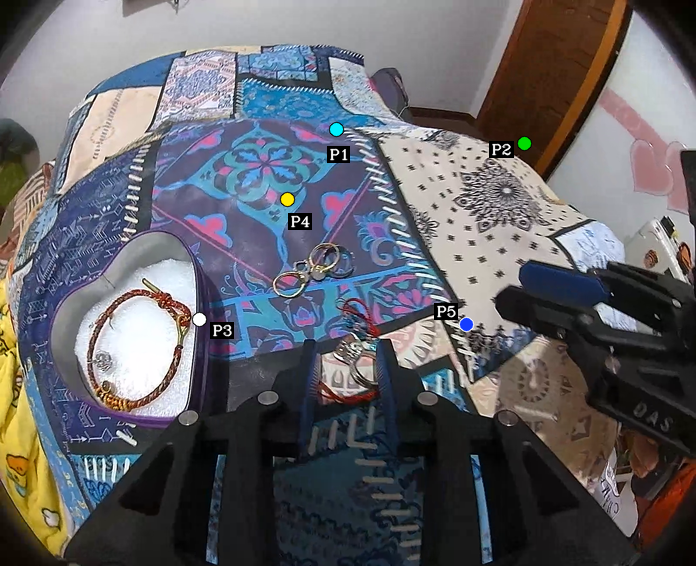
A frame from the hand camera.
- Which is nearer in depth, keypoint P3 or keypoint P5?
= keypoint P3
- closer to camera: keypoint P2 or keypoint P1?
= keypoint P1
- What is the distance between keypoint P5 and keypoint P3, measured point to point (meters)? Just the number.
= 0.158
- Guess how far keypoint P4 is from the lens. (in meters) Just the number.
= 0.179
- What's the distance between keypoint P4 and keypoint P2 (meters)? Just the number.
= 1.896
